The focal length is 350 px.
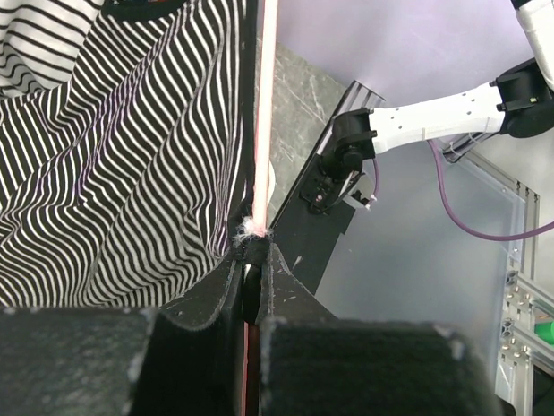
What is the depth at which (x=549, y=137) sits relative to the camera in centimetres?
85.1

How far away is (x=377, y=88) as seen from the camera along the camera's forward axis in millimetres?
868

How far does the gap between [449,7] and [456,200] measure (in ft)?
1.34

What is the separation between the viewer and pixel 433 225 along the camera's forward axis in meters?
0.77

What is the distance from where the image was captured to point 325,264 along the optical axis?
2.048 ft

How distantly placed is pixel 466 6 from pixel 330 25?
0.27 m

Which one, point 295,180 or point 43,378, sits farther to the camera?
point 295,180

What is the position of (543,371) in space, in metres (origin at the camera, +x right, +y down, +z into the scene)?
(0.549, 0.336, 0.722)

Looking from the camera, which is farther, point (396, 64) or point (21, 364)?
point (396, 64)

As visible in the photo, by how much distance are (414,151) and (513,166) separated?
0.32 metres

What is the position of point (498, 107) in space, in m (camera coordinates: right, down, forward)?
(0.317, -0.145, 0.502)

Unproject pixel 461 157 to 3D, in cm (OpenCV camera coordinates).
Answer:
(45.6, -12.5, 86.7)

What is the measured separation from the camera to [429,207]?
0.78 metres

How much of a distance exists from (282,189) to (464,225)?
44.0cm

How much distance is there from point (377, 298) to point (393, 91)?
511mm

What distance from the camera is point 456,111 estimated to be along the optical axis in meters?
0.53

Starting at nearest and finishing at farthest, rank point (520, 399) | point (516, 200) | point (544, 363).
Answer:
point (520, 399) < point (544, 363) < point (516, 200)

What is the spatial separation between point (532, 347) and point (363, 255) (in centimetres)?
40.8

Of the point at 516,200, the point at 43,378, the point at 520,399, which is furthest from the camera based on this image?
the point at 516,200

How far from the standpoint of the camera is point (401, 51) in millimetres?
776

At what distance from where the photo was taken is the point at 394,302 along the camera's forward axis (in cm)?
64.7

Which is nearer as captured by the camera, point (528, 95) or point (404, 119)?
point (528, 95)

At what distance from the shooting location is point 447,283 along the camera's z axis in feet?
2.34
